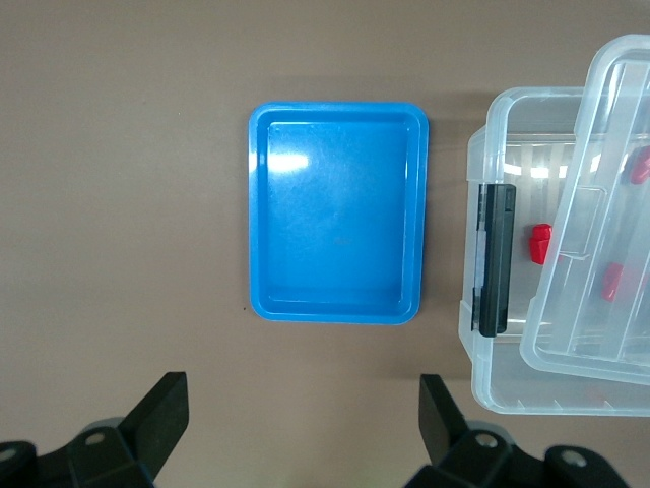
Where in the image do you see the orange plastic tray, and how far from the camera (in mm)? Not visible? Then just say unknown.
unknown
What distance separates the black latch seen at (x=495, y=259) from pixel (x=7, y=358)? (in mm) Reply in plain English. Not visible? Then just say unknown.
It's about 810 mm.
Work out how far the box seen at (x=489, y=386) is from the camera's viewpoint. (in mm) Reply in plain English. Not visible? Then just say unknown.
Looks like 485 mm.
What depth does the camera see the red block seen at (x=537, y=242) at? (in mm) Reply in plain English. Not visible? Then just say unknown.
I'd say 583 mm.
The blue tray: more than 2000 mm from the lens or not? Reply YES or NO. Not visible? Then just say unknown.
NO
